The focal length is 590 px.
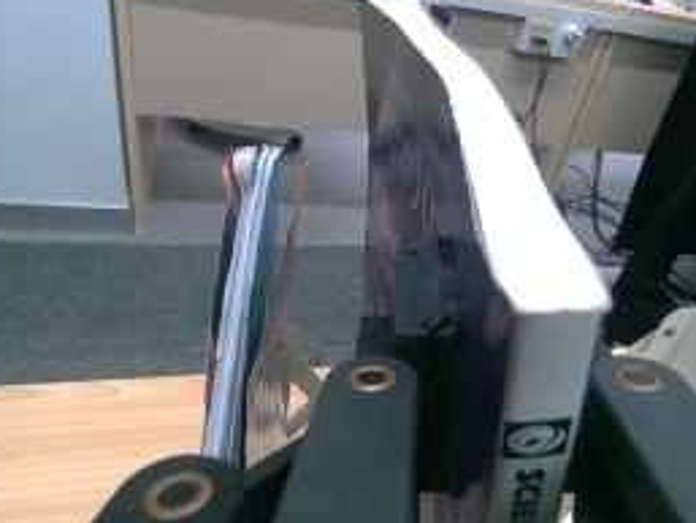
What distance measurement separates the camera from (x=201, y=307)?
1.446 meters

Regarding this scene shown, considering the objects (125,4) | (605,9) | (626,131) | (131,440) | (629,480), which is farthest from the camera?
(626,131)

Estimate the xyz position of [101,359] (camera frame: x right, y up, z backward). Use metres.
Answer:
(-0.513, -0.205, -1.294)

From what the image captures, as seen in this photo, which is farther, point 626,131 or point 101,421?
point 626,131

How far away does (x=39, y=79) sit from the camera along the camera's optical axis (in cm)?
134.8

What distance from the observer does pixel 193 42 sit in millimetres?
1347

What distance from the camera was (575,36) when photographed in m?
1.447

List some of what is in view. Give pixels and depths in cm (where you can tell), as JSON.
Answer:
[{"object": "desk", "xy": [280, 20], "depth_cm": 133.8}, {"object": "thin magazine", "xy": [245, 304]}, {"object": "book", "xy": [469, 264]}]

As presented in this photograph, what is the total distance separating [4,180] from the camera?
58.70 inches

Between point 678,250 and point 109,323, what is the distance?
1.435 metres

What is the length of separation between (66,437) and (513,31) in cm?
136.1

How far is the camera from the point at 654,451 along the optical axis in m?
0.058

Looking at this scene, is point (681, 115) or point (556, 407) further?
point (681, 115)

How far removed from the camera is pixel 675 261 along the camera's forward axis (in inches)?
63.01

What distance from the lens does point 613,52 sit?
4.932ft

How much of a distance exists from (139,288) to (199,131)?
80.5 centimetres

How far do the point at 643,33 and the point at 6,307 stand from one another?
1684 mm

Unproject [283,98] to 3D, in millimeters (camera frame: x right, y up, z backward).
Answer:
(-156, 401, -1468)
